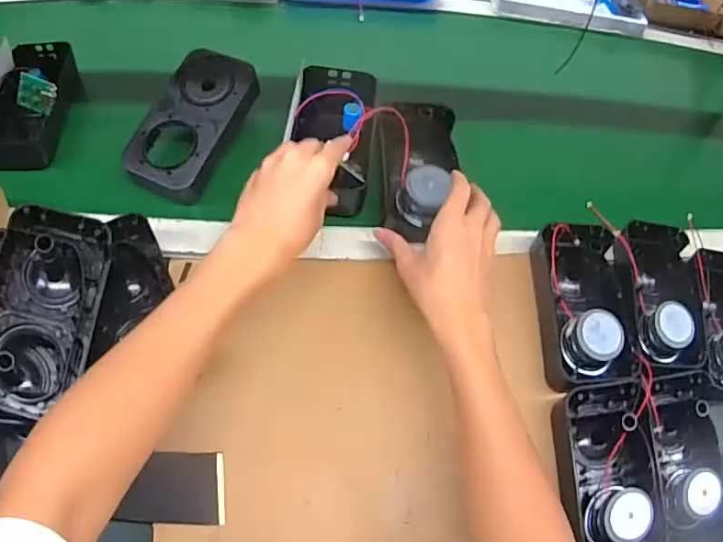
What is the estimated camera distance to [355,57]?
760 millimetres

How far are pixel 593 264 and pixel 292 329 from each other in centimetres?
32.9

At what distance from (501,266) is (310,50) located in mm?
414

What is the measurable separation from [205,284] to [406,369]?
0.723ft

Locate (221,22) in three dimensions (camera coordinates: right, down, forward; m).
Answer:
(-0.209, -0.368, 0.765)

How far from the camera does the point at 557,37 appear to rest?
83.5 centimetres

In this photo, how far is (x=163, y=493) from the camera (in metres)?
0.447

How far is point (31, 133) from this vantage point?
561 millimetres

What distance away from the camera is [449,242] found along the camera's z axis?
0.481 metres

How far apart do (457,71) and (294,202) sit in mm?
481

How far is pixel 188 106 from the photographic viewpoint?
58.3 centimetres

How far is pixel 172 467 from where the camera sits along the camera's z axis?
18.22 inches

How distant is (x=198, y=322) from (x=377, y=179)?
303 mm

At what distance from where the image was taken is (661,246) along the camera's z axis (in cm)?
61.2

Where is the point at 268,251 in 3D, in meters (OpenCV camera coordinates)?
(-0.071, -0.015, 0.429)

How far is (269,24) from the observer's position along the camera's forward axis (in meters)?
0.774

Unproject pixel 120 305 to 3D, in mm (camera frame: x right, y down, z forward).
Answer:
(-239, 42, 529)
